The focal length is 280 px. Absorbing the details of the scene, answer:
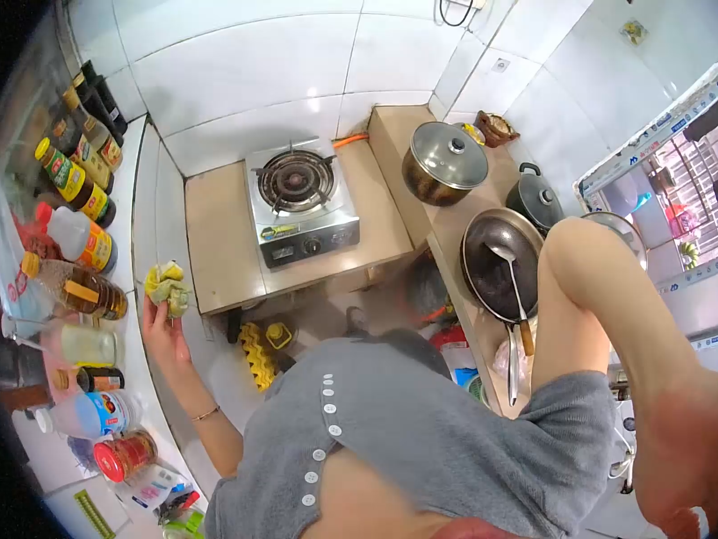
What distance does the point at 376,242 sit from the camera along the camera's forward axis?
0.863 m

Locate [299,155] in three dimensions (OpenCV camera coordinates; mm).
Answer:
(-190, -345, 784)

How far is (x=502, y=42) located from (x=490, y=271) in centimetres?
69.2

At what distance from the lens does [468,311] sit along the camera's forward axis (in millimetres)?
691

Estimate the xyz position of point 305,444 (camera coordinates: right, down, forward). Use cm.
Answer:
(-5.0, 15.0, 20.0)

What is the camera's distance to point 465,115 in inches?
32.67

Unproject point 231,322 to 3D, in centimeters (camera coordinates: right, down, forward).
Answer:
(-46.3, 19.1, 90.6)

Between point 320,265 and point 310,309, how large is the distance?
56.5 centimetres

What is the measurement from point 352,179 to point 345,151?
133 mm

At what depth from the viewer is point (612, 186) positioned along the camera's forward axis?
2.565ft

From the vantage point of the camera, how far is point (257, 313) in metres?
1.062

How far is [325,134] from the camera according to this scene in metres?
0.897

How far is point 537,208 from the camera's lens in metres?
0.777

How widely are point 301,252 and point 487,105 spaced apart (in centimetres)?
83.5

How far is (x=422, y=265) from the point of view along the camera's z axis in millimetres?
1117

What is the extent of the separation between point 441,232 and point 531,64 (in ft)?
2.182

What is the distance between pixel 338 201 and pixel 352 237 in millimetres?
114

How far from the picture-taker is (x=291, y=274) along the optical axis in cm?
80.0
